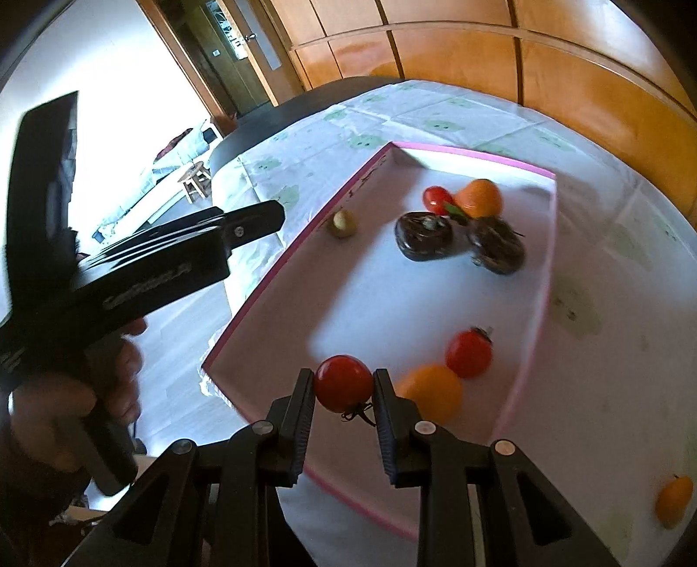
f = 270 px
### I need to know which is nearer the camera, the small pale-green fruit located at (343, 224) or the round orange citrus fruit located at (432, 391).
the round orange citrus fruit

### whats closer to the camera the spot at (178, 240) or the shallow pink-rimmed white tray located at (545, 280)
the spot at (178, 240)

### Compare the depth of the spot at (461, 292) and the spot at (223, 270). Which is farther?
the spot at (461, 292)

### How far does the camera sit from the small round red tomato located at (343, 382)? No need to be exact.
10 centimetres

